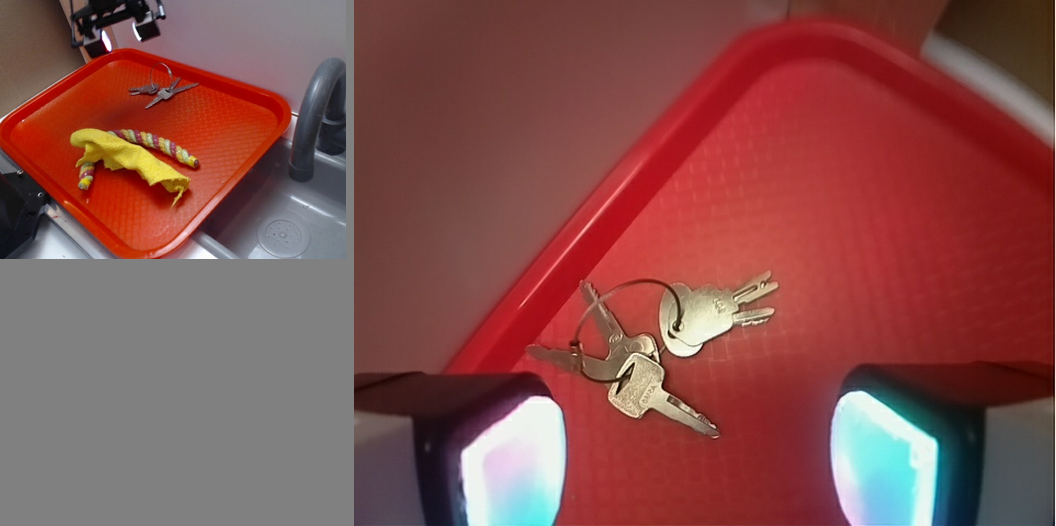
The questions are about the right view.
Euclidean the keys at (703, 315)–the surface at (696, 176): 2.8 inches.
camera depth of the keys at (703, 315): 6.7 inches.
more remote of the surface at (721, 109) and the surface at (864, 352): The surface at (721, 109).
the surface at (721, 109) to the surface at (636, 180) straight line: 2.4 inches.
true distance the surface at (864, 352) to the surface at (627, 313): 4.4 inches.
